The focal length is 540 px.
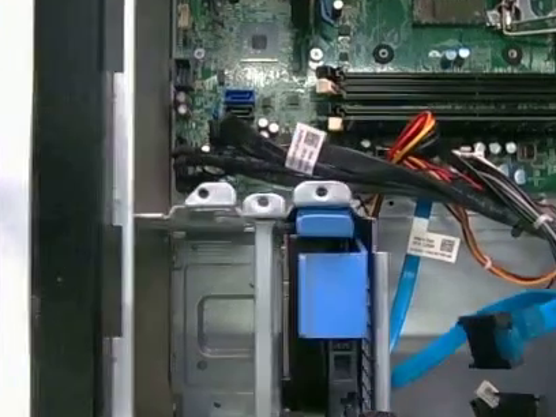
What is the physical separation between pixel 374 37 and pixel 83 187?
215mm

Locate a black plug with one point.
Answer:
(487,341)

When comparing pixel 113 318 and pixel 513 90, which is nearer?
pixel 113 318

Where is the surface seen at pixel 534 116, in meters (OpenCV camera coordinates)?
(0.143, -0.051, 0.295)

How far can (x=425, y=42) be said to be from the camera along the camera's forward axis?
31.1 centimetres

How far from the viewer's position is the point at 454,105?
301 mm

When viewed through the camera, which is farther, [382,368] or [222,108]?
[222,108]

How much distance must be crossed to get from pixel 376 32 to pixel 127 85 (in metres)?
0.194

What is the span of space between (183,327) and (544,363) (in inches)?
8.52

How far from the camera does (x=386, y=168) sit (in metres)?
0.234

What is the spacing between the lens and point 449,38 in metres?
0.311

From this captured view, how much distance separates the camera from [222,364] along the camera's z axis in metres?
0.315

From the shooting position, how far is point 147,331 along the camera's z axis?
0.260 m

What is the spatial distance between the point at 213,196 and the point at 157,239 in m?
0.128

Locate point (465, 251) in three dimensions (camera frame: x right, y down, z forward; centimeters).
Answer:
(11.2, 2.6, 31.8)

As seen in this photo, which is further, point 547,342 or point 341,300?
point 547,342

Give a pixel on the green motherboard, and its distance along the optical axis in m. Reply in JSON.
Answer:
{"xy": [412, 32], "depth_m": 0.312}

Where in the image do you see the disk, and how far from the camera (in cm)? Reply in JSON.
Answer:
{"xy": [333, 293], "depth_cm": 16.5}

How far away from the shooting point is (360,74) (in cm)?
30.3

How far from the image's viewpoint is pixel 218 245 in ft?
1.049
